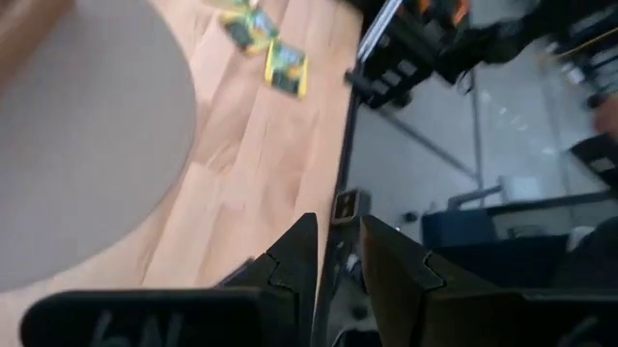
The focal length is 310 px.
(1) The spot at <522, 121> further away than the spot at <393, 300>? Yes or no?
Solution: yes
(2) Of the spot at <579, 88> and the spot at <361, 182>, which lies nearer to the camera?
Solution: the spot at <361, 182>
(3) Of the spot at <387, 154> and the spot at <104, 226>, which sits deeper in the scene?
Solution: the spot at <387, 154>
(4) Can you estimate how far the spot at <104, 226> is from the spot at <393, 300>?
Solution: about 1.0 feet
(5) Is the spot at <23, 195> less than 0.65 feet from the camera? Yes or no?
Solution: no
